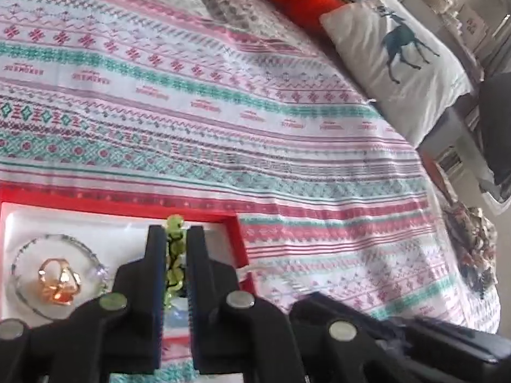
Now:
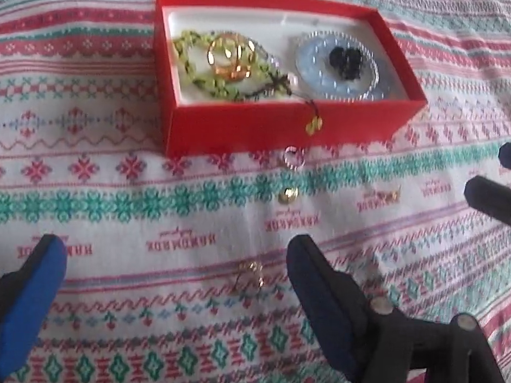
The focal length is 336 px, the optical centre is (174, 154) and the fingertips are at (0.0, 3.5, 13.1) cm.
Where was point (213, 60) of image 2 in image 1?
[39, 276]
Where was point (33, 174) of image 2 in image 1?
out of view
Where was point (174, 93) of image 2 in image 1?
out of view
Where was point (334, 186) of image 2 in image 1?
out of view
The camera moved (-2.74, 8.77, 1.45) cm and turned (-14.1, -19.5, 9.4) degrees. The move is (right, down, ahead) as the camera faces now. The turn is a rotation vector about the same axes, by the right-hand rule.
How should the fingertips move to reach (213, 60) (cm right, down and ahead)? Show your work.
In image 1: (39, 276)
Lens distortion: too large to triangulate
Estimated depth ≈ 19.0 cm
Right of the camera ≈ 2.3 cm
Down from the camera ≈ -5.5 cm
From the fingertips = (right, down, depth) - fingertips = (2.3, -5.5, 19.0) - (0.0, 3.5, 13.1) = (2.3, -9.0, 5.9) cm
Between the fingers? no
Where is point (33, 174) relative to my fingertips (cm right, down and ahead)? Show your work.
In image 1: out of view, so can't triangulate
Estimated depth ≈ 18.2 cm
Right of the camera ≈ -8.1 cm
Down from the camera ≈ 1.2 cm
From the fingertips = (right, down, depth) - fingertips = (-8.1, 1.2, 18.2) - (0.0, 3.5, 13.1) = (-8.1, -2.3, 5.1) cm
Between the fingers? no
